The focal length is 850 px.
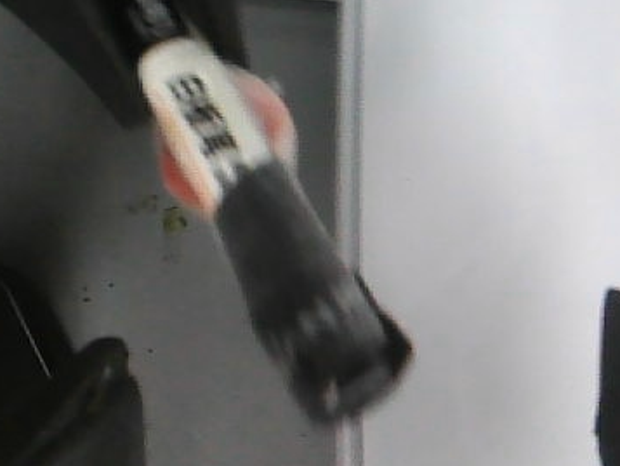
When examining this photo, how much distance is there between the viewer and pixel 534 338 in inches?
13.72

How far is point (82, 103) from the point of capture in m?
1.09

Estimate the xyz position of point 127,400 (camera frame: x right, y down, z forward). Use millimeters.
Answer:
(-23, 21, 110)

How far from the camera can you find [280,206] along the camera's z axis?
13.5 cm

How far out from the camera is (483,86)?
39.1cm

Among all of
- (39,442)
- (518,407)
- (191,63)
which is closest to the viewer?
(39,442)

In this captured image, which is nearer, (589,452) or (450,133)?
(589,452)

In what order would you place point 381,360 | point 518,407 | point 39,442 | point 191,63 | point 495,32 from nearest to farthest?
point 39,442, point 381,360, point 191,63, point 518,407, point 495,32

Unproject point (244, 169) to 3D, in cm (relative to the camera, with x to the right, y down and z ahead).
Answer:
(-1.1, -1.0, 13.8)

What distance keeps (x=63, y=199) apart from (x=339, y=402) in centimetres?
98.8

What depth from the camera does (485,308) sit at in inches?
14.55

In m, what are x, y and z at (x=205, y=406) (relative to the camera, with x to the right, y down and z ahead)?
(-0.121, 0.200, 1.032)

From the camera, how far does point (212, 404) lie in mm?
1033

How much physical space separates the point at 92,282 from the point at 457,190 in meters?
0.73

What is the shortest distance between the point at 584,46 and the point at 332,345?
0.27 m

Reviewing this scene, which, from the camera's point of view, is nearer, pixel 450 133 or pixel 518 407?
pixel 518 407

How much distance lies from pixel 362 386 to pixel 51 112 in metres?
1.03

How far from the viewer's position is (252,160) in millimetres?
140

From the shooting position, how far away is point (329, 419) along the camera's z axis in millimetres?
124

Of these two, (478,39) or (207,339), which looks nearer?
(478,39)

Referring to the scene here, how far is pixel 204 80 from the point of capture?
0.485 ft

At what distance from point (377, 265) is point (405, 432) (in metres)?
0.08

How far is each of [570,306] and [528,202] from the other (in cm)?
4.9
